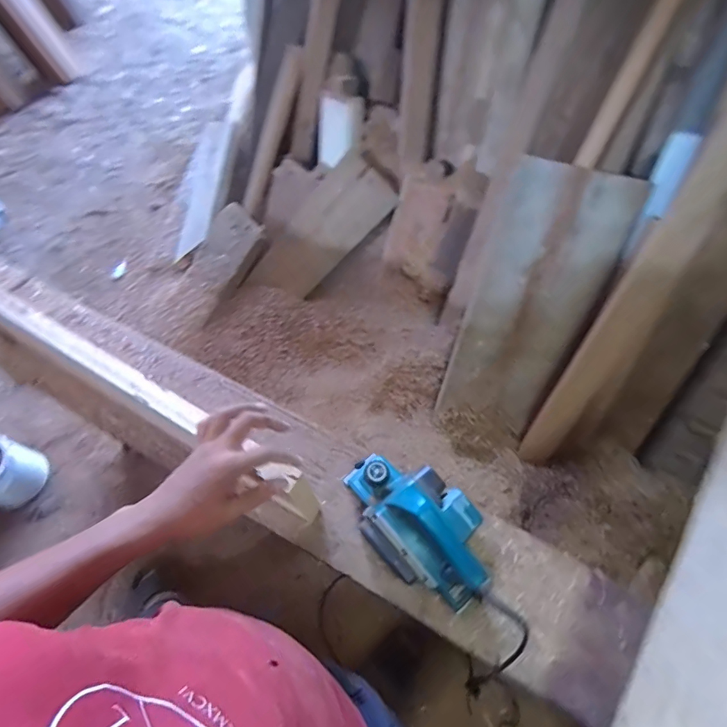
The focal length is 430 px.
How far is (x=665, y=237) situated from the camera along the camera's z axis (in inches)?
33.24

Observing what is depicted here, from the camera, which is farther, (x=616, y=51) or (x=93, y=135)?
(x=93, y=135)

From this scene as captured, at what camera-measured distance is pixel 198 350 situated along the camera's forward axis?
4.934 feet

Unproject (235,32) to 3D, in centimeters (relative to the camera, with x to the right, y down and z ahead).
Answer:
(-68.2, -176.5, 231.3)

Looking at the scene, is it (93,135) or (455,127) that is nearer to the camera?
(455,127)

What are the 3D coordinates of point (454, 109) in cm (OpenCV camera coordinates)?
(22.3, -62.2, 106.5)

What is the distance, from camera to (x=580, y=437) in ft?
3.742

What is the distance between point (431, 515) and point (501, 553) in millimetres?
190

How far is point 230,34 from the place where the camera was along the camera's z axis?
2.302m

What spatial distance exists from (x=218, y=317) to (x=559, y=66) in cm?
116.2

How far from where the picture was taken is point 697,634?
1.692 ft

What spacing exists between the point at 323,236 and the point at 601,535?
1082 mm

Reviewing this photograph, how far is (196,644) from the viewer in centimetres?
31.5

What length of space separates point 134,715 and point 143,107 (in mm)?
2737

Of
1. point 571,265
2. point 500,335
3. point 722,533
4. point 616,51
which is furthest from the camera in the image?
point 500,335

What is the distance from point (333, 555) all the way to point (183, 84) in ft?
8.468

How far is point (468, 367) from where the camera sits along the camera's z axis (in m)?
1.124

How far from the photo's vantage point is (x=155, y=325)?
155.6cm

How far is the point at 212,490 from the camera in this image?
0.449 metres

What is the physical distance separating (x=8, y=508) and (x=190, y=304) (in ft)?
2.793

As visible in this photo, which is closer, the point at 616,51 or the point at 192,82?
the point at 616,51

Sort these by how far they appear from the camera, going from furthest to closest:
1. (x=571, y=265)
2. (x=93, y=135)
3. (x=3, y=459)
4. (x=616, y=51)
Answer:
(x=93, y=135) > (x=3, y=459) > (x=571, y=265) > (x=616, y=51)

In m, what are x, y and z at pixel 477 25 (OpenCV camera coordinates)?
(0.248, -0.734, 0.942)
